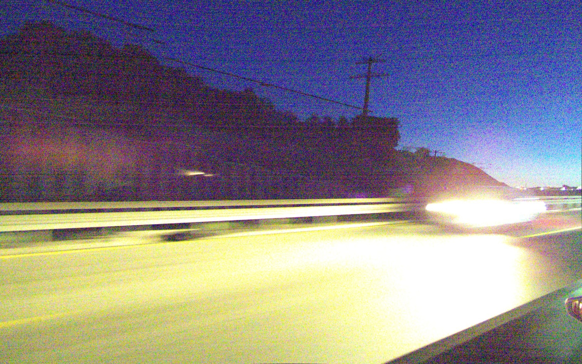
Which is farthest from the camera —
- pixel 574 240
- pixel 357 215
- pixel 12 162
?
pixel 12 162

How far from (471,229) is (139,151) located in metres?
48.3

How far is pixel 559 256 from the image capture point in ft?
21.7

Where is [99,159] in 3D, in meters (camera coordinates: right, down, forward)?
(-28.70, -3.50, 44.22)

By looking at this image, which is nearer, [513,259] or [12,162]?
[513,259]

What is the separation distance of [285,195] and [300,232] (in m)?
52.5

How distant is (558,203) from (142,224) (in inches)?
1089

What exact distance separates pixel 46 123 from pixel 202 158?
21.8 m

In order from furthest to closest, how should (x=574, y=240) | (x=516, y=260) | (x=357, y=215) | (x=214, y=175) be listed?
(x=214, y=175) > (x=357, y=215) > (x=574, y=240) > (x=516, y=260)

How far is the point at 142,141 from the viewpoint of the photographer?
46.6 metres

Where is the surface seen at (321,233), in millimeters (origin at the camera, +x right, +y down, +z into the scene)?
(831, 1418, 8901)

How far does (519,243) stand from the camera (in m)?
7.93

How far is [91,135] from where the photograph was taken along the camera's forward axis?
43588 mm

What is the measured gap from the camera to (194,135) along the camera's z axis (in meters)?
65.9

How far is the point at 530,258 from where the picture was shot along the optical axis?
6.38 m

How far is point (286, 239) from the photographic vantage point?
26.0 feet

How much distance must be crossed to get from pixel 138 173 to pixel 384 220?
45.0m

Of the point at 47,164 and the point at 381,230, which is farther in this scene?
the point at 47,164

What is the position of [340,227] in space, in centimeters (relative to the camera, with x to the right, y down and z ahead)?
(159, 141, 998)

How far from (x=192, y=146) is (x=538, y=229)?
159ft

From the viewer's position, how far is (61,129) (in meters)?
42.2

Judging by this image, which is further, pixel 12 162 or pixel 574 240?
pixel 12 162

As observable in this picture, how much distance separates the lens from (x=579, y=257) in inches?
255
